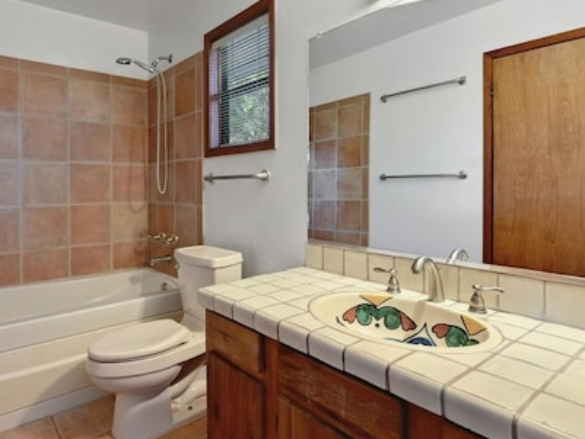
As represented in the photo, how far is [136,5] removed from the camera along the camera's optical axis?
2220 mm

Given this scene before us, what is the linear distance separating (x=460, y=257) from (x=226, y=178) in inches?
48.1

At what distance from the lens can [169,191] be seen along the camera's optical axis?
8.32 feet

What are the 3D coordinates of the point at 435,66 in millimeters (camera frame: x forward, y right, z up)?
(1249, 464, 517)

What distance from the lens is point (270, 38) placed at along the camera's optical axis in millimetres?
1681

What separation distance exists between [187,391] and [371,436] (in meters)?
1.28

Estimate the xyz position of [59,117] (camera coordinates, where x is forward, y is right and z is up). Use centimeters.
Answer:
(229, -165, 72)

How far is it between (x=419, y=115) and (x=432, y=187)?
251 millimetres

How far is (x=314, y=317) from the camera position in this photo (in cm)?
106

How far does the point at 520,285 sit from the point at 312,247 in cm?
74

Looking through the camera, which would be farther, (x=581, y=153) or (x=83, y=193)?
(x=83, y=193)

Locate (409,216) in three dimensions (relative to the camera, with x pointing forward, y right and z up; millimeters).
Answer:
(1371, 399, 20)

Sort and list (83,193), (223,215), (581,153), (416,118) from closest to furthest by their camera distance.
(581,153) → (416,118) → (223,215) → (83,193)

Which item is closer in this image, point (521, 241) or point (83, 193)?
point (521, 241)

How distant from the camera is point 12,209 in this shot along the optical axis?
217 cm

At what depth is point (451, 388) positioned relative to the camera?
724 millimetres

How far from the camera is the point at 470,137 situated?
3.93 feet

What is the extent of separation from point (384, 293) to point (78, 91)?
2.42 m

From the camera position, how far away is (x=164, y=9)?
2.31 m

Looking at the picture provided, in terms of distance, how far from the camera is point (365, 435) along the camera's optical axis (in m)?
0.88

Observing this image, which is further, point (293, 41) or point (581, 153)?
point (293, 41)

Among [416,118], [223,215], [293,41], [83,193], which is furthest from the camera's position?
[83,193]

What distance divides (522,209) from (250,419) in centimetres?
100
